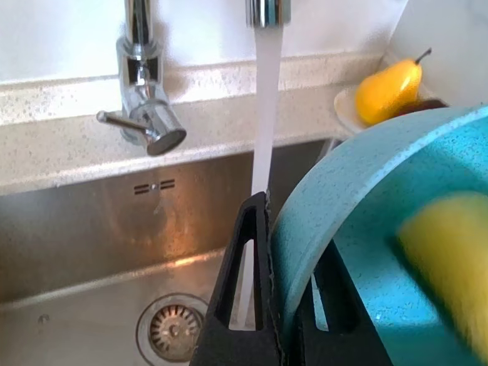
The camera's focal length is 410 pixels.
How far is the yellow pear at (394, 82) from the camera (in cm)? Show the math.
Physical size ≈ 5.1 cm
Endpoints: (387, 67), (405, 104)
Apparent size = √((405 − 387)² + (104 − 67)²) = 41 px
Depth = focal length × physical size / apparent size = 410 × 5.1 / 41 = 51.0 cm
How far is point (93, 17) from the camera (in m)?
0.423
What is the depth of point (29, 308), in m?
0.548
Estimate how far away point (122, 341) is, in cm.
54.1
